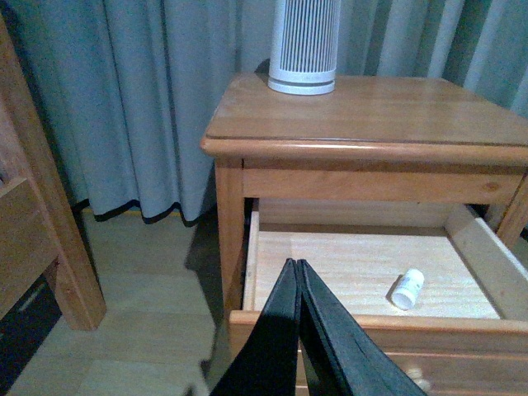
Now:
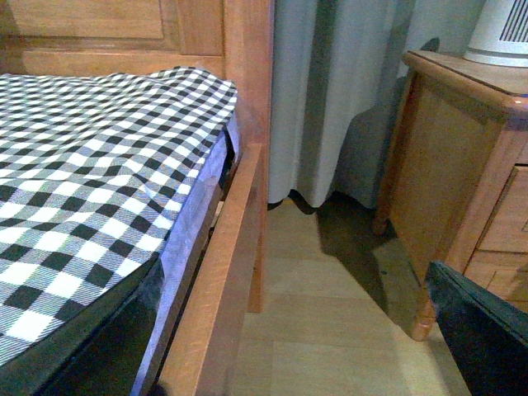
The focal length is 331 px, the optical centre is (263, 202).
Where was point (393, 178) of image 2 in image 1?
hidden
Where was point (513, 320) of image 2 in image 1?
on the gripper
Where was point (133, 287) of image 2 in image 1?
on the gripper
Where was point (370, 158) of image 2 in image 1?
hidden
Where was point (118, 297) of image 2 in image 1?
on the gripper
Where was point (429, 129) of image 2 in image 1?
hidden
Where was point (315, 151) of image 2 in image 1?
hidden
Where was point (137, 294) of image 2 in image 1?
on the gripper
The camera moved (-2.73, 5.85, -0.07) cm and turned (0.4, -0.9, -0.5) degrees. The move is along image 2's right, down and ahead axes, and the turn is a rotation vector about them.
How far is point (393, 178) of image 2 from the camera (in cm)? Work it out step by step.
In image 1: hidden, so can't triangulate
Depth ≈ 84.6 cm
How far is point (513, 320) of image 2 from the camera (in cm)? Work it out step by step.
In image 1: it moves with the camera, so can't triangulate
Depth ≈ 7.4 cm
